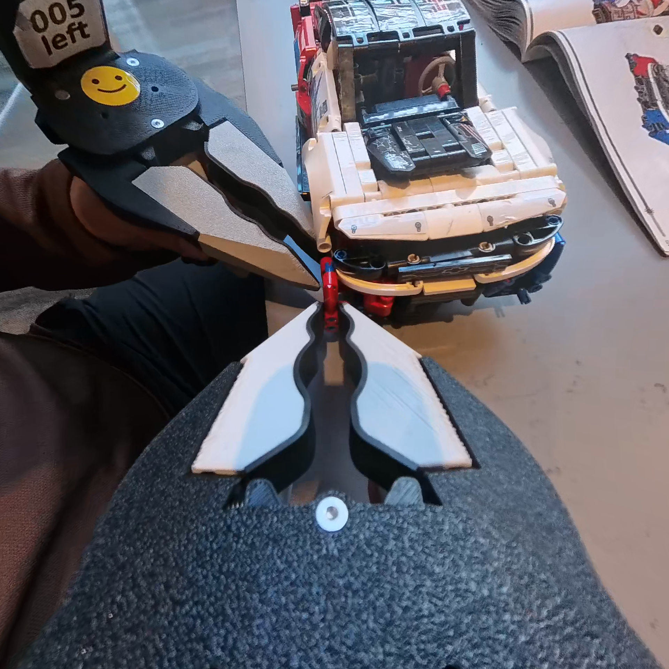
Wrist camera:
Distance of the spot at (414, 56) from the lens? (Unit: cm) The camera is 15.7 centimetres from the spot at (414, 56).
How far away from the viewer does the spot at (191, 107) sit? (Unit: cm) Looks like 14.9 centimetres.
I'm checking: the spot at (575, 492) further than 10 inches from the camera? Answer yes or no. no
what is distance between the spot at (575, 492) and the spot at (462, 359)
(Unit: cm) Best guess: 8.0 centimetres.
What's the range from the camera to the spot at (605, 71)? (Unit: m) Depth: 0.234 metres.
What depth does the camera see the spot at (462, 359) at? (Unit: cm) 16.8 centimetres.
